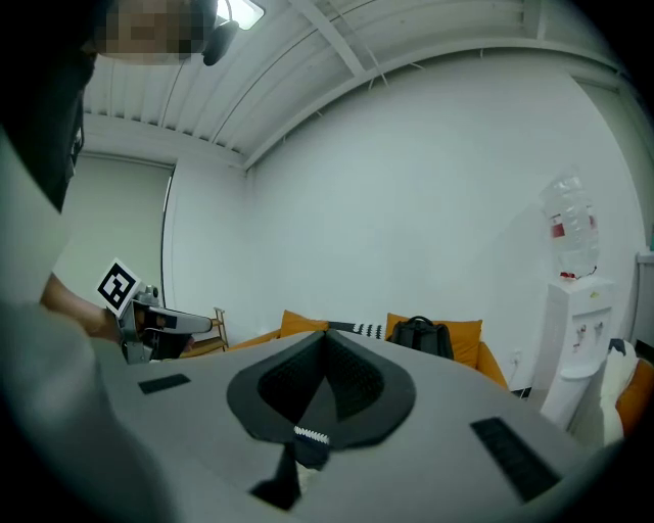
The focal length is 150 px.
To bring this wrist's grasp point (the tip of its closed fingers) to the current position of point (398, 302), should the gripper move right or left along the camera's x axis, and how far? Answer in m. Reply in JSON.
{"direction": "right", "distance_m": 0.459}

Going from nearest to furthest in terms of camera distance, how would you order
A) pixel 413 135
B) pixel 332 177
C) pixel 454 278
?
pixel 454 278, pixel 413 135, pixel 332 177

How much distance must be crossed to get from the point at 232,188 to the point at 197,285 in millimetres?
1357

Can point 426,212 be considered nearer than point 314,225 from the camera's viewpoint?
Yes

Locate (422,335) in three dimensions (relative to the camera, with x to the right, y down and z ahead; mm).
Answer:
(417, 341, 583)

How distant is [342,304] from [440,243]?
798 mm

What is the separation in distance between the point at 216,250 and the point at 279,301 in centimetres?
97.8

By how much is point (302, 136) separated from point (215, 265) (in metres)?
1.786

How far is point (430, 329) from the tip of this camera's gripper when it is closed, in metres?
0.723

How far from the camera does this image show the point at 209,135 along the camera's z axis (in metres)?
1.392

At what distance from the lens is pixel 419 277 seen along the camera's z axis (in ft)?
2.845

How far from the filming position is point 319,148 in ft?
4.378

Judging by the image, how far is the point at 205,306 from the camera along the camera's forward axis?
1.402 meters

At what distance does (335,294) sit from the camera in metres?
1.198

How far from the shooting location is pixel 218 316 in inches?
54.64

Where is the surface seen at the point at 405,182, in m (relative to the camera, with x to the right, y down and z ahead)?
(0.515, -0.510, 0.916)

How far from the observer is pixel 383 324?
98.1 centimetres

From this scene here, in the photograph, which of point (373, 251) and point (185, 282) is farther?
point (185, 282)

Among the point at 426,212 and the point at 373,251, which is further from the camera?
the point at 373,251

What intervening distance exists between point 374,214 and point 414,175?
0.379 meters

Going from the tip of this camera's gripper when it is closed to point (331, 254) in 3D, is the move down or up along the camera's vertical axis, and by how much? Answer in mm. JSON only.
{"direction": "up", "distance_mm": 82}

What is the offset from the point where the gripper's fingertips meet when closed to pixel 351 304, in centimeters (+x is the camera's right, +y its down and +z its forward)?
(17.7, 29.4, 101.6)

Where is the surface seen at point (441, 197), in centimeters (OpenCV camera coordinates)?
(69.3, -37.1, 78.7)

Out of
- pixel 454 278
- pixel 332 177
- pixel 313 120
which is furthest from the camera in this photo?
pixel 313 120

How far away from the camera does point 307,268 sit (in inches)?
53.87

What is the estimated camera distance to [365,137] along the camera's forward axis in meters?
1.069

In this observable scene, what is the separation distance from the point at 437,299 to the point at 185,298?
218.1 cm
